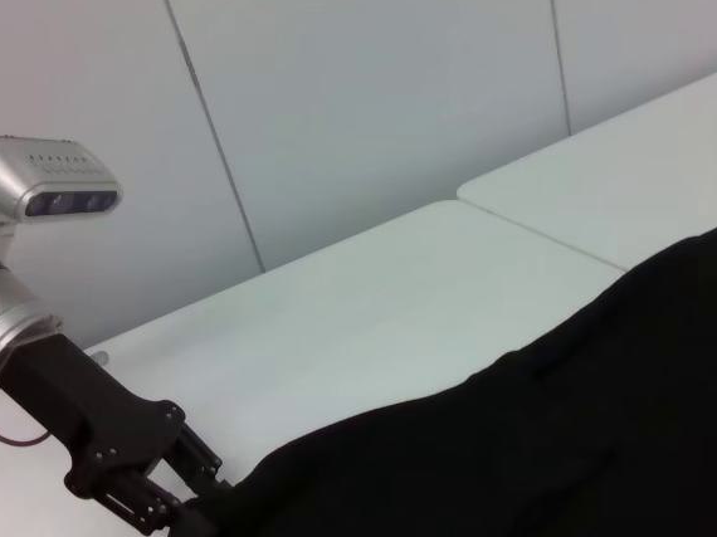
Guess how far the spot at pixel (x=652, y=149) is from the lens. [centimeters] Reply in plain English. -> The spot at pixel (x=652, y=149) is at a depth of 78.4 cm.
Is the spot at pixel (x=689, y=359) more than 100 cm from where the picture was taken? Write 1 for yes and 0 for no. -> 0
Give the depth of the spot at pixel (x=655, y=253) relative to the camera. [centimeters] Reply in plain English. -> The spot at pixel (x=655, y=253) appears at a camera distance of 58.4 cm.
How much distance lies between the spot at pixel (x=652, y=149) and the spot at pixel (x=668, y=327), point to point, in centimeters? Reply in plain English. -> Measured in 3D, the distance from the spot at pixel (x=652, y=149) to the spot at pixel (x=668, y=327) is 34.0 cm.
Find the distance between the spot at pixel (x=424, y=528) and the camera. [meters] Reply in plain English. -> The spot at pixel (x=424, y=528) is at a depth of 0.403 m.
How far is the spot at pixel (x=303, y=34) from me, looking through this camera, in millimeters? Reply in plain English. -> In this image, the depth of the spot at pixel (x=303, y=34) is roughly 743 mm.
